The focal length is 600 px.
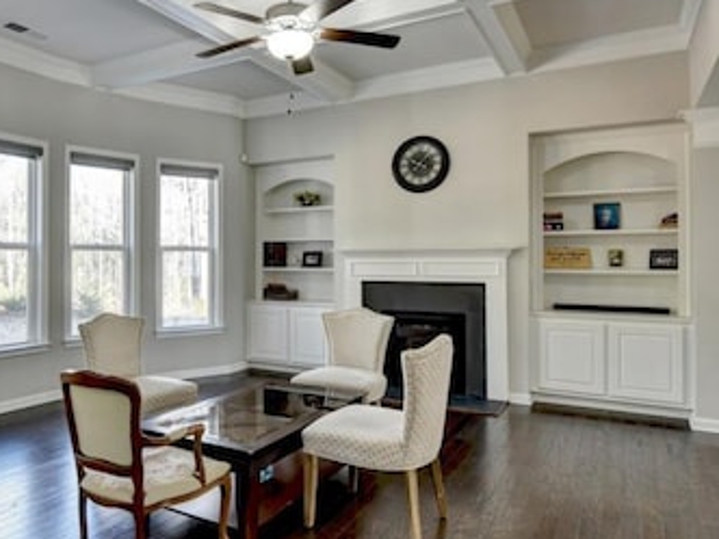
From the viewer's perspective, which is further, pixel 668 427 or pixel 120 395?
pixel 668 427

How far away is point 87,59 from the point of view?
5101 mm

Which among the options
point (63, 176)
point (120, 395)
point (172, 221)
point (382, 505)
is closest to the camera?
point (120, 395)

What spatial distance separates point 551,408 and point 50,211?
15.7 feet

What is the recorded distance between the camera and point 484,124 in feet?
19.3

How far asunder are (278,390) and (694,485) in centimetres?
251

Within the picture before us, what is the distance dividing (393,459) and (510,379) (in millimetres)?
3097

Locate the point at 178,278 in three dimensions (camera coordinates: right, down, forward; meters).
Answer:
(-2.00, 0.09, 6.36)

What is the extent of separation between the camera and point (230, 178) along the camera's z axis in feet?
22.1

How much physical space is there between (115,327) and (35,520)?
158cm

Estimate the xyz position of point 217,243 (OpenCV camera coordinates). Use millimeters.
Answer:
(-1632, -296, 6655)

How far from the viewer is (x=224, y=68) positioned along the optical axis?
5541 mm

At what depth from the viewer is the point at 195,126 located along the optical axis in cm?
638

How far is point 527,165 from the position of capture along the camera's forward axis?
576 cm

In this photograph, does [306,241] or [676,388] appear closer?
[676,388]

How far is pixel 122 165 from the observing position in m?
5.73

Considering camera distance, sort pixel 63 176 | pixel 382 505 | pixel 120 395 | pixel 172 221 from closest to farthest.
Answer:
pixel 120 395, pixel 382 505, pixel 63 176, pixel 172 221

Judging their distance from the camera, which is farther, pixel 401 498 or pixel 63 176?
pixel 63 176

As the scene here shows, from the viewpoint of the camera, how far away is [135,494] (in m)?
2.30

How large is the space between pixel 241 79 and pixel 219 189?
4.27 ft

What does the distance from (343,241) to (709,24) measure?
3494mm

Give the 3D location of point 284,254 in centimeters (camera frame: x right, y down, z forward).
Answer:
(-92, -18, 707)

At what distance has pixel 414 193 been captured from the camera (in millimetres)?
6188
